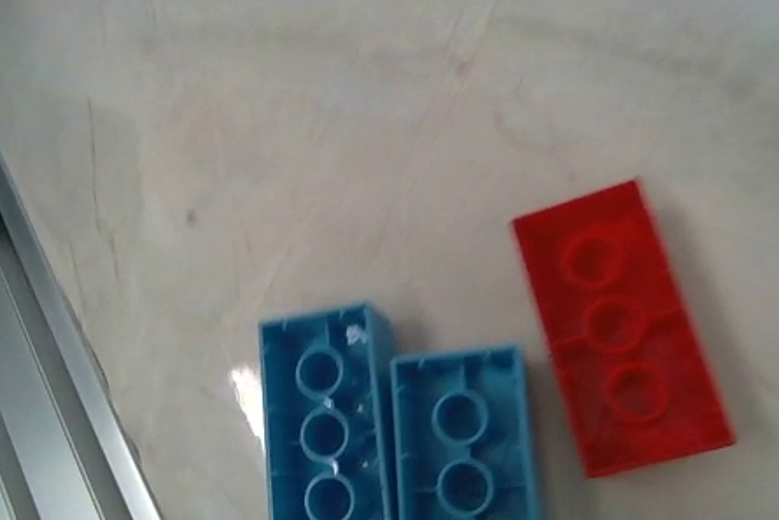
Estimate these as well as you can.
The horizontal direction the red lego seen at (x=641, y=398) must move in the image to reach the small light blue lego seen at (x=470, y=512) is left.
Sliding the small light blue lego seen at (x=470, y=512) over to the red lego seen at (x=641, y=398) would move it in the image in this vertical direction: up.
